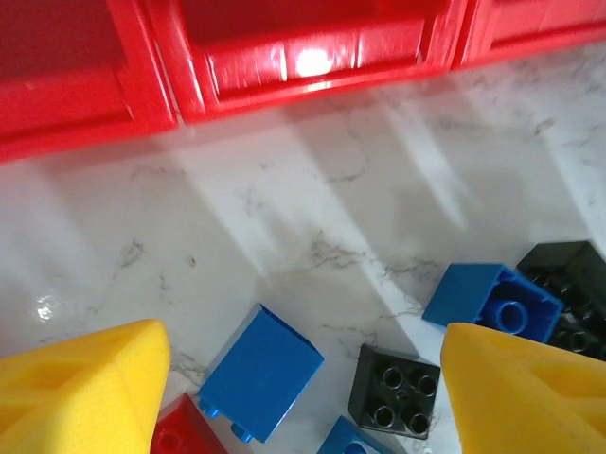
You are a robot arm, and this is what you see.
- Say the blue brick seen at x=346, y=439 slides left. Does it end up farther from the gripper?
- No.
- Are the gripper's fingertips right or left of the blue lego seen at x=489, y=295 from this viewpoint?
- Left.
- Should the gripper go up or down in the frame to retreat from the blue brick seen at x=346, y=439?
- Up.
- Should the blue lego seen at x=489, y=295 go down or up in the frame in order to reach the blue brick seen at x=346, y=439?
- Down.
